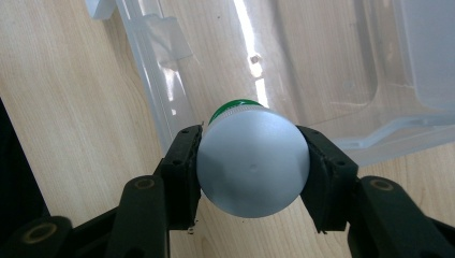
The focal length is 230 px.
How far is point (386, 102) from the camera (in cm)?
21.9
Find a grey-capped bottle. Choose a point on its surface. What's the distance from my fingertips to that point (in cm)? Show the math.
Where the fingertips would meet: pixel (245, 142), depth ≈ 11.2 cm
Grey-capped bottle: pixel (252, 161), depth ≈ 8.1 cm
Forward = object depth − fingertip depth = 8.1 − 11.2 = -3.1 cm
Right of the fingertips ≈ 0.0 cm
Down from the fingertips ≈ 0.5 cm
Distance = √(forward² + right² + down²) = √((-3.1)² + 0.0² + 0.5²) = 3.1 cm
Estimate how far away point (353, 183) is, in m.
0.070
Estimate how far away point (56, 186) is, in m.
0.217
